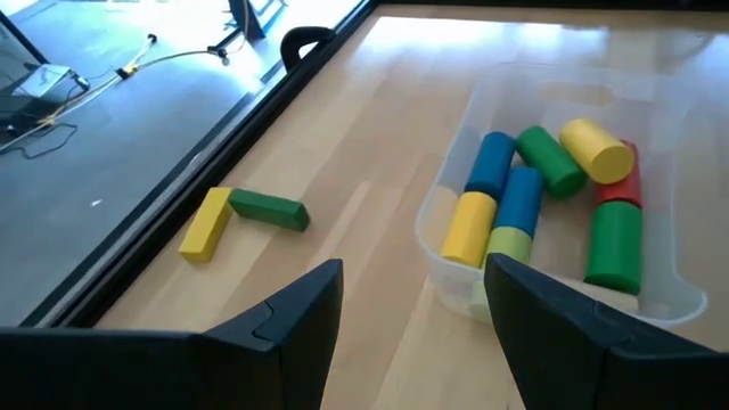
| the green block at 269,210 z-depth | 32.7 cm. |
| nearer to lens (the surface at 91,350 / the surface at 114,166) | The surface at 91,350. |
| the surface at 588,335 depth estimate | 6.1 cm. |
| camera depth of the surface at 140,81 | 256.8 cm. |
